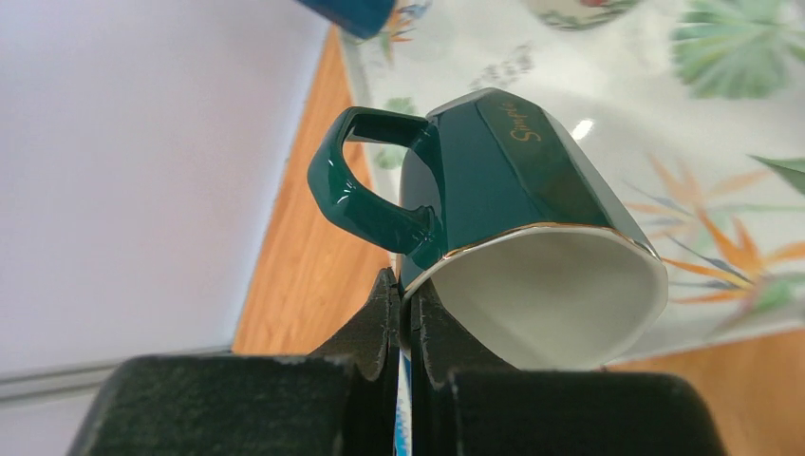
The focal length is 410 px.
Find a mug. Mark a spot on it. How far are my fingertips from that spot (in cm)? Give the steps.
Where the fingertips would meet: at (405, 280), depth: about 14.9 cm
Mug: at (510, 227), depth: about 10.6 cm
Forward = object depth - fingertip depth = 10.6 - 14.9 = -4.3 cm
Right of the fingertips: about 2.7 cm
Down from the fingertips: about -1.9 cm
Distance = sqrt(forward^2 + right^2 + down^2) = sqrt((-4.3)^2 + 2.7^2 + (-1.9)^2) = 5.4 cm
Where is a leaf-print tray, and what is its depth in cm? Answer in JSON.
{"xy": [669, 85], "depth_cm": 23.2}
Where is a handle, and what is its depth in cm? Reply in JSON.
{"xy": [389, 225], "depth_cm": 11.7}
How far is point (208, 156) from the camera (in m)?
0.504
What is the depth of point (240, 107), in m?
0.502
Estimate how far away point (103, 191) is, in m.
0.452
